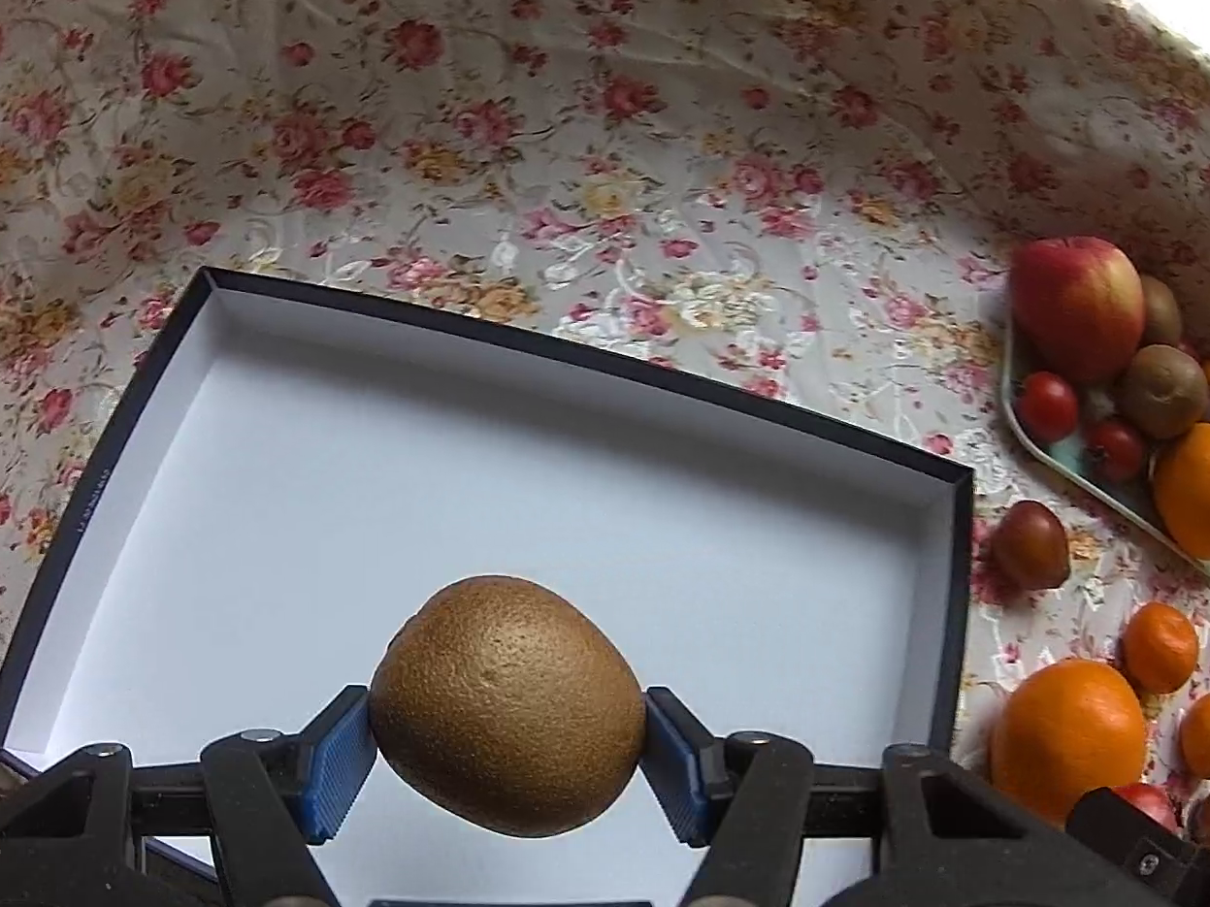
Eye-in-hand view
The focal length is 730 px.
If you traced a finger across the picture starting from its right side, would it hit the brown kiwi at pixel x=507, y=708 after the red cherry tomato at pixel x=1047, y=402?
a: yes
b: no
a
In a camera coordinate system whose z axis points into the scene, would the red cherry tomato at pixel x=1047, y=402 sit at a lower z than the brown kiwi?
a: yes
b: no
b
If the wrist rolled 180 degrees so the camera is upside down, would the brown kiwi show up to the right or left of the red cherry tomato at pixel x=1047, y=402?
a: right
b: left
a
